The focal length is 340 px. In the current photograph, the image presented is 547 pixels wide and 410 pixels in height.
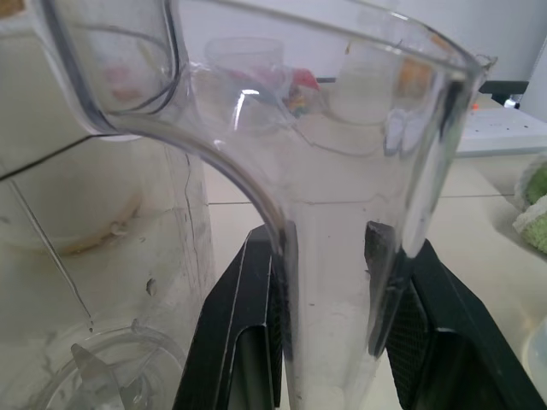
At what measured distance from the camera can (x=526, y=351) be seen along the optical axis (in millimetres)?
193

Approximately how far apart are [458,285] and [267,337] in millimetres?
39

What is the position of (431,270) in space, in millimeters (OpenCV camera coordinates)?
(33, 14, 69)

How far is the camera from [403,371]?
0.215 ft

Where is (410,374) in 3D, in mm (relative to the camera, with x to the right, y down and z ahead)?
(27, 33, 63)

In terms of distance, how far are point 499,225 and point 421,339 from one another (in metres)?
0.282

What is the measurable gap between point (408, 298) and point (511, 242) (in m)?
0.264

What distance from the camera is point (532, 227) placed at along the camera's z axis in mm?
250

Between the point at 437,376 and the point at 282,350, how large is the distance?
0.098 feet

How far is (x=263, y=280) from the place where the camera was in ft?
0.215

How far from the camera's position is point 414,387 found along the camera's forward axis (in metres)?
0.062

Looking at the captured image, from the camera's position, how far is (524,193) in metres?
0.268

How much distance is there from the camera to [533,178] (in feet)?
0.867

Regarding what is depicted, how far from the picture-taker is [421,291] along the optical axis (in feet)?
0.211

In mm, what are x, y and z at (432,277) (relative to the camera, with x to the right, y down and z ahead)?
(33, 15, 67)

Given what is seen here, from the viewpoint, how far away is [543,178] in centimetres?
26.2
